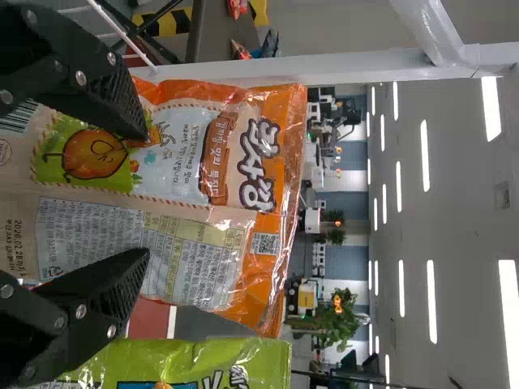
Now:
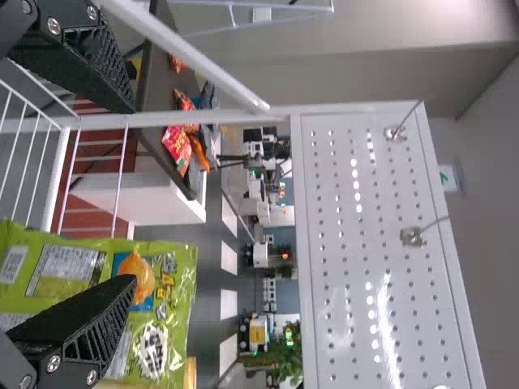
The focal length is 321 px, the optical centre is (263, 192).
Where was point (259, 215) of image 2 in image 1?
[312, 179]
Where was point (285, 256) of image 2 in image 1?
[337, 223]
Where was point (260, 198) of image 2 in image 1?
[315, 163]
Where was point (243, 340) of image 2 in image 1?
[292, 304]
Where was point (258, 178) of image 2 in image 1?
[313, 142]
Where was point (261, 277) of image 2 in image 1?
[311, 242]
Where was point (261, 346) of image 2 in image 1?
[309, 311]
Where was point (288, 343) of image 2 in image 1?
[336, 310]
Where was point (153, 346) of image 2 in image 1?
out of view
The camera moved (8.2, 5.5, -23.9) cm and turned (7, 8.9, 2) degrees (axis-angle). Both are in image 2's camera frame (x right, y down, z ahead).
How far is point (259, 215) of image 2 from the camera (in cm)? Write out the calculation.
Same point in image 1: (312, 179)
Lens distortion: small
With the camera's turn undone = (312, 179) rotated by (-7, -8.9, -2) degrees = (262, 217)
Disparity in x = 262 - 259 = 3 px, too small to triangulate
Depth ≈ 782.8 cm
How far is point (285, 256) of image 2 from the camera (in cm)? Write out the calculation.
Same point in image 1: (337, 223)
Lens distortion: small
With the camera's turn undone = (337, 223) rotated by (-7, -8.9, -2) degrees = (288, 260)
Disparity in y = 260 - 256 = 4 px, too small to triangulate
Depth ≈ 812.2 cm
